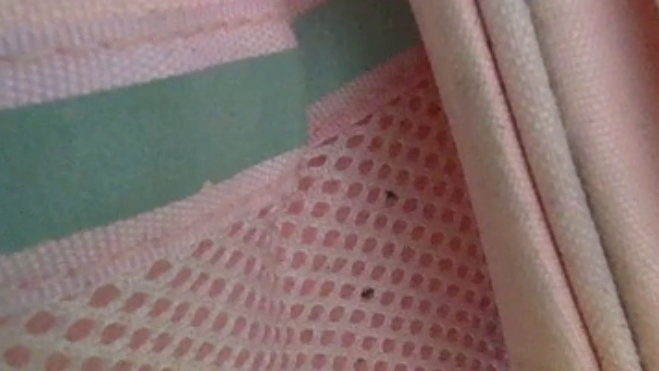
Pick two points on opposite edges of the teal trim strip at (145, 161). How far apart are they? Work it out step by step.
Real size: about 1.1 cm
Edges: (122, 87), (160, 207)
Size in the image = sqrt((160 - 122)^2 + (207 - 87)^2) = 126 px
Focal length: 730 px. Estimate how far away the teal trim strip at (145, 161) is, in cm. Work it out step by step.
Depth = focal length * real size / size in the image = 730 * 1.1 / 126 = 6.4 cm
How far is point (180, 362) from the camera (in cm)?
7.3
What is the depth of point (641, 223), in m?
0.08
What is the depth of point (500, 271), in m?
0.09
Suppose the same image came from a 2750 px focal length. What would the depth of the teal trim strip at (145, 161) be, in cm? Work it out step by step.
Depth = focal length * real size / size in the image = 2750 * 1.1 / 126 = 24.0 cm
